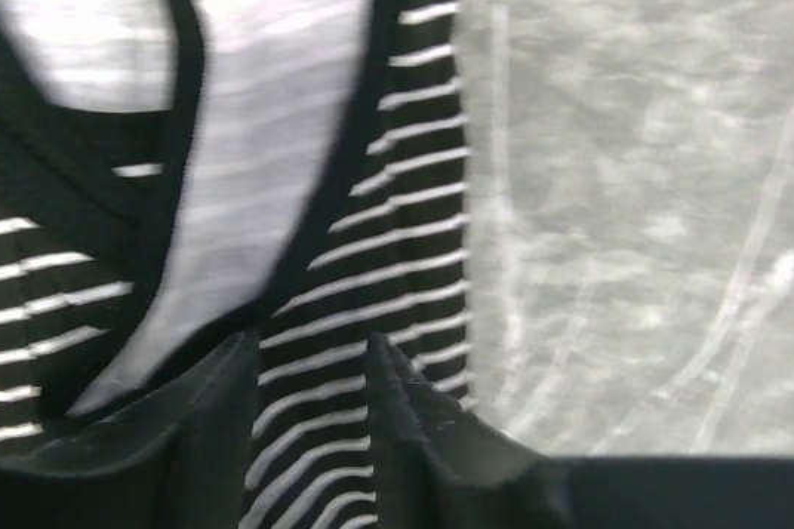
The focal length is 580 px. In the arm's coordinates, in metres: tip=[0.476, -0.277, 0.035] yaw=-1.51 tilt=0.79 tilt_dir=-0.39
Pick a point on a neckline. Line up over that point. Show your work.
Neckline: at (131, 240)
Where the gripper would land: (296, 332)
Error right in the image ≈ -0.042 m
Error up in the image ≈ 0.027 m
Image right, in the arm's axes = (cos(yaw), sin(yaw)) = (cos(-1.51), sin(-1.51)) = (0.061, -0.998)
Image up, in the arm's axes = (-sin(yaw), cos(yaw)) = (0.998, 0.061)
Move = error right × image right + error up × image up = -0.042 × (0.061, -0.998) + 0.027 × (0.998, 0.061) = (0.024, 0.044) m
Goal = tip + move = (0.476, -0.277) + (0.024, 0.044) = (0.500, -0.233) m
Length of the move = √(0.024² + 0.044²) = 0.050 m
Lined up before moving (within 0.02 m)? 0.050 ≥ 0.02, so no
